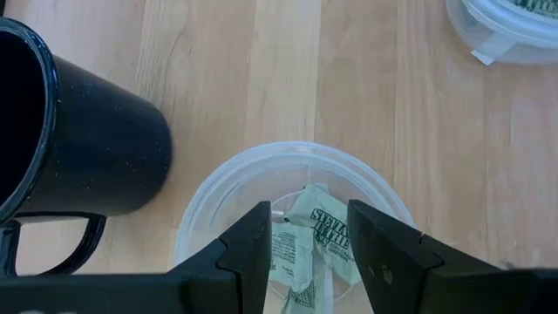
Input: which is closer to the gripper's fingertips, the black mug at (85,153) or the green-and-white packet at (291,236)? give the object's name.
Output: green-and-white packet
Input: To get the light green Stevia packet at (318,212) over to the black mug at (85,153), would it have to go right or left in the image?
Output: left
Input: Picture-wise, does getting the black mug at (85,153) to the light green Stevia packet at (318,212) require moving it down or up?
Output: down
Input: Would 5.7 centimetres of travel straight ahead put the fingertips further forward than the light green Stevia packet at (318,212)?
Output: yes
